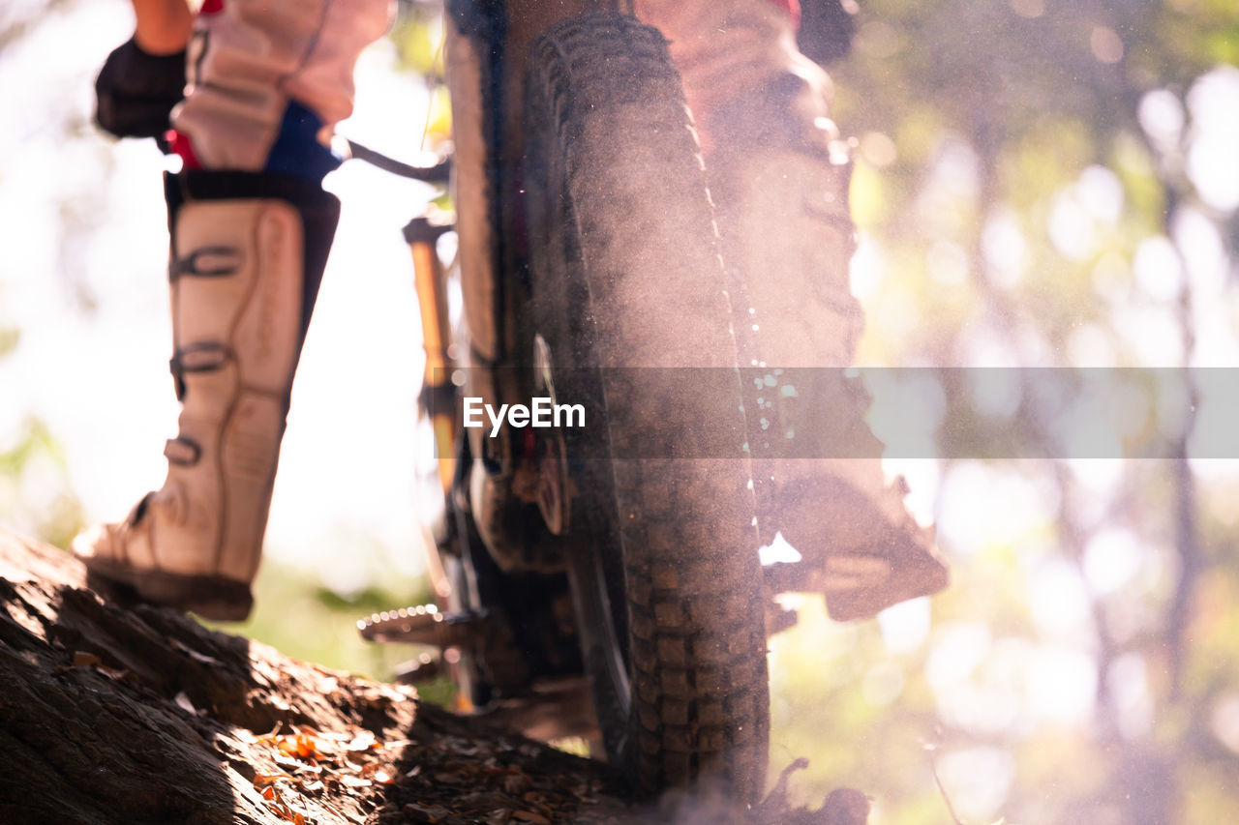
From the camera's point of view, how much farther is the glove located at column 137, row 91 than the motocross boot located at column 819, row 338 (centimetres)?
24.0
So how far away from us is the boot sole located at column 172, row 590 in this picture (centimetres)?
95.0
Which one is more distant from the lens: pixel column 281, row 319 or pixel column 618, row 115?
pixel column 281, row 319
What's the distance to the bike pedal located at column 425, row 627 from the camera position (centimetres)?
107.1
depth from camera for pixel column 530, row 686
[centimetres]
108.3
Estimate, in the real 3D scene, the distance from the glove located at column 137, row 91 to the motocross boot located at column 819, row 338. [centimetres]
68.4
